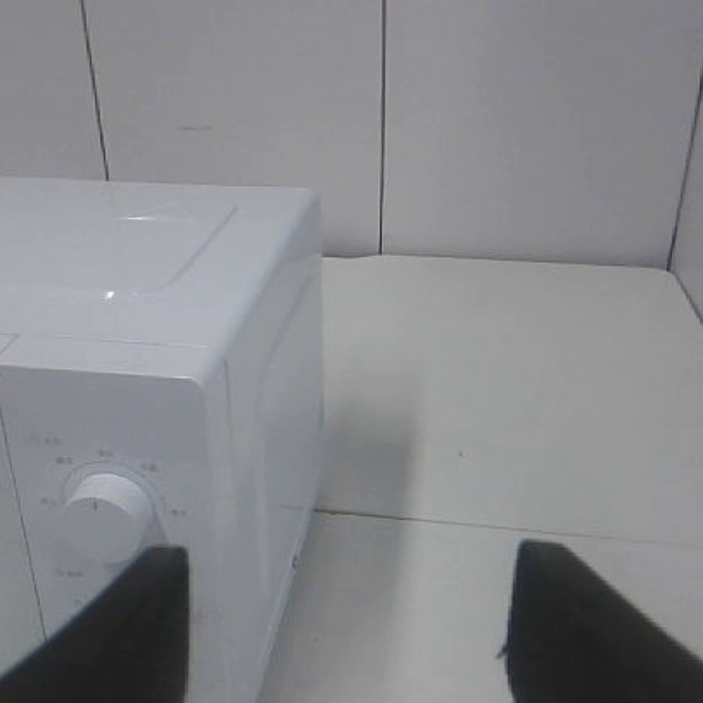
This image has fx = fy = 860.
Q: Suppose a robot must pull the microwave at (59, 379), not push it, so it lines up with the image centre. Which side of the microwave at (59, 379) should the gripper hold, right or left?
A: right
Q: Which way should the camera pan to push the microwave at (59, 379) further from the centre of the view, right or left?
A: right
